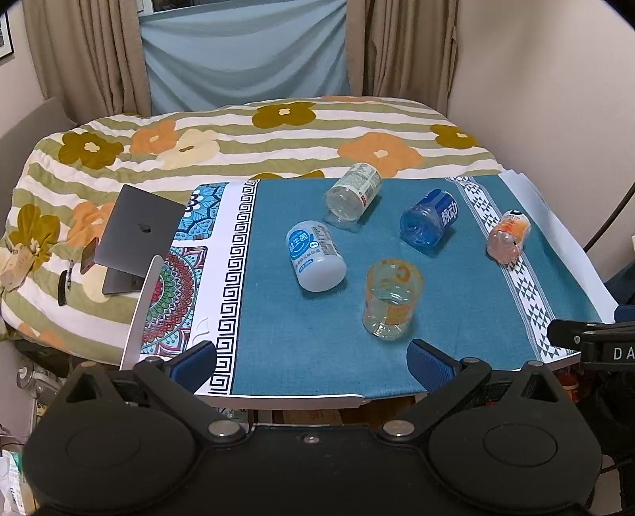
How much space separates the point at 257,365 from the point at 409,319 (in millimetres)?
179

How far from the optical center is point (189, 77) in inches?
49.65

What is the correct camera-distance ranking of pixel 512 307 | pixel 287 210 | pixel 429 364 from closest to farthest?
pixel 429 364, pixel 512 307, pixel 287 210

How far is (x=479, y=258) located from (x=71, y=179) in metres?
1.284

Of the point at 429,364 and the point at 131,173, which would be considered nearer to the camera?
the point at 429,364

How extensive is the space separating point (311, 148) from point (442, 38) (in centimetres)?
102.5

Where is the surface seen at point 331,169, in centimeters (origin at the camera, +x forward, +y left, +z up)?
(85.5, -5.8, 32.0)

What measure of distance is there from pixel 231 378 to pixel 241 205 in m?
0.302

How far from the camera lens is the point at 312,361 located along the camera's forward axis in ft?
1.068

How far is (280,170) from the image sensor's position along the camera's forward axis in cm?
87.8

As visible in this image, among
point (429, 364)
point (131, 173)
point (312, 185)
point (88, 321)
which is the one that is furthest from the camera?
point (131, 173)

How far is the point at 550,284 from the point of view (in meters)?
0.371

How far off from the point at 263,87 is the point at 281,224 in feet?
4.461

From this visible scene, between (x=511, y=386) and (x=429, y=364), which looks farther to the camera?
(x=429, y=364)

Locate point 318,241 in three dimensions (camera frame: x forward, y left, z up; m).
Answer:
(0.354, -0.008, 0.040)

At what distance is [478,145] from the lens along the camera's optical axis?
0.937 m

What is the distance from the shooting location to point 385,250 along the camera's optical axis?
0.423 metres

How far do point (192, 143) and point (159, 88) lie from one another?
72.2cm

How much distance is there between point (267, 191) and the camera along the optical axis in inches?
20.36

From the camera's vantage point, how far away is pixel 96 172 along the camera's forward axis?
87.4 cm

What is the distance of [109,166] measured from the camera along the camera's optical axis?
0.923 m

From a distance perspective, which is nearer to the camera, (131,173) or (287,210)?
(287,210)

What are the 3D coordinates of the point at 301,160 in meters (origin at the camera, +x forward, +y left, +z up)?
(0.907, 0.035, 0.371)
